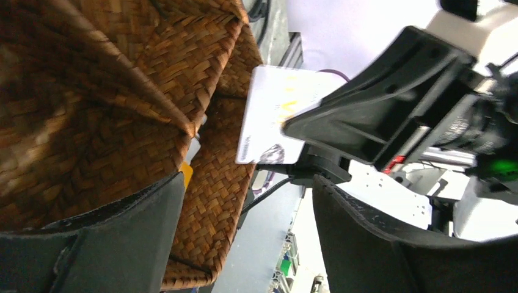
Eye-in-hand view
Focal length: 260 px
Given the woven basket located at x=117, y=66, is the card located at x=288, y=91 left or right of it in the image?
Right.
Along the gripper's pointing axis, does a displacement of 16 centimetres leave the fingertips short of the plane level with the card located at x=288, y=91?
No.
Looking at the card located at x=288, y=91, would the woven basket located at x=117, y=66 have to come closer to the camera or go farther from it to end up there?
Farther.
